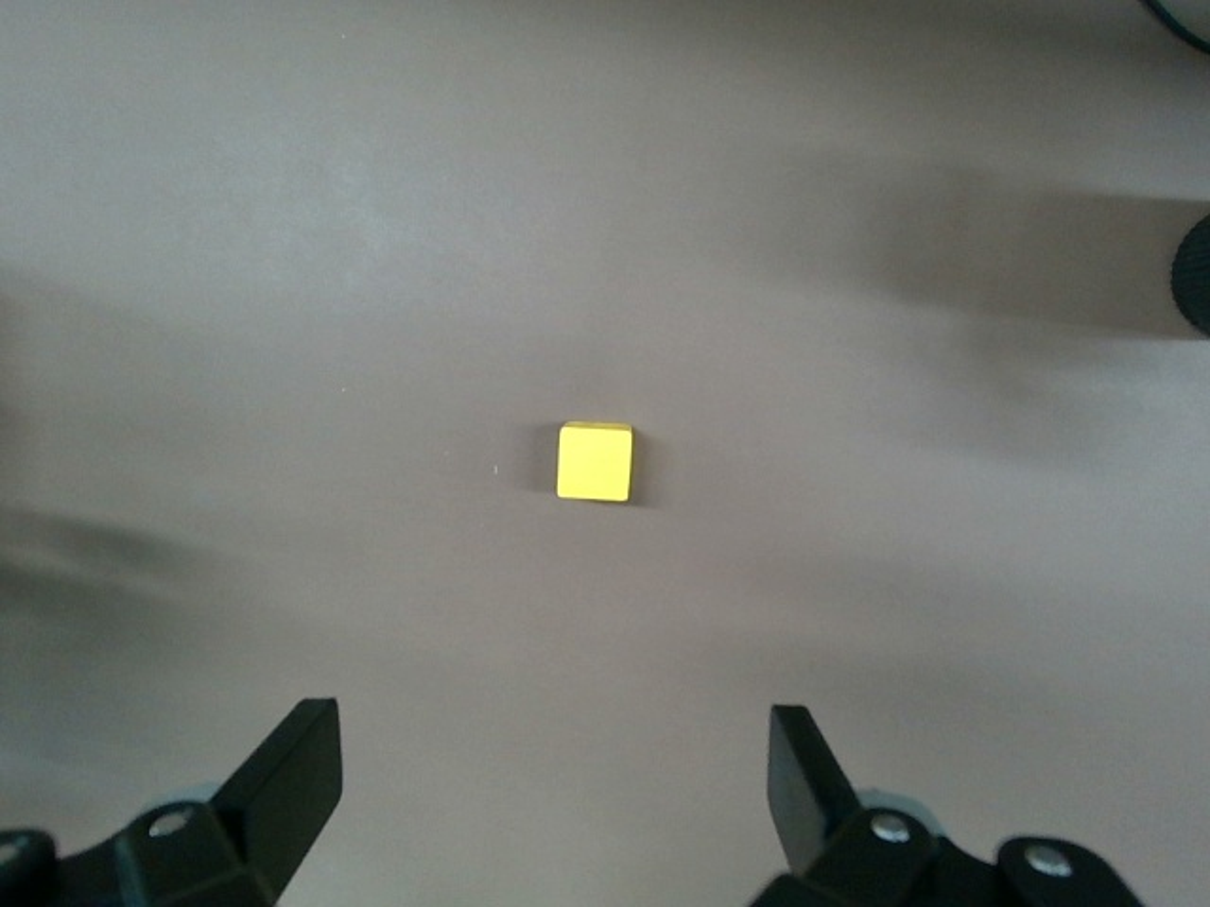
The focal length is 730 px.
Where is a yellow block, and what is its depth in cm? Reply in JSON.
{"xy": [594, 448], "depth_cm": 50.2}
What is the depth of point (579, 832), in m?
0.59
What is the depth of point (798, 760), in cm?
12.4
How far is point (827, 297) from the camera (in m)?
0.53
